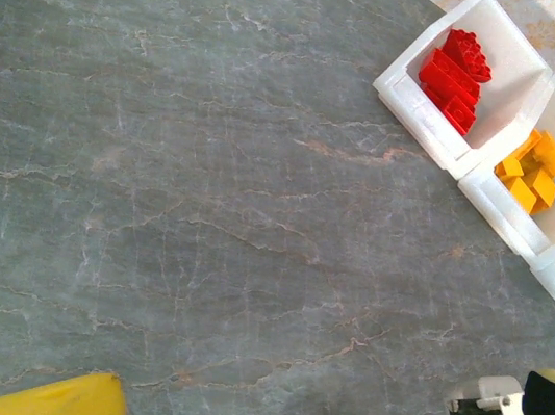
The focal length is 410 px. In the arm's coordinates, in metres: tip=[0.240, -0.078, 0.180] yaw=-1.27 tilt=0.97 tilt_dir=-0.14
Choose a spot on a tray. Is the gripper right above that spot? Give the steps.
Tray: pixel (420, 126)
Spot straight below the gripper: (167, 402)
Offset right in the image: about 0.185 m
Offset up in the image: about 0.237 m
Image right, in the arm's axes = (cos(yaw), sin(yaw)) = (cos(-1.27), sin(-1.27)) = (0.296, -0.955)
Image up, in the arm's axes = (-sin(yaw), cos(yaw)) = (0.955, 0.296)
Move = offset right * image right + offset up * image up = 0.185 * (0.296, -0.955) + 0.237 * (0.955, 0.296) = (0.281, -0.107) m
Target = tip + move = (0.240, -0.078) + (0.281, -0.107) = (0.521, -0.185) m
Distance to move = sqrt(0.281^2 + (-0.107)^2) = 0.301 m
Lined up (within 0.02 m)? 0.301 >= 0.02, so no
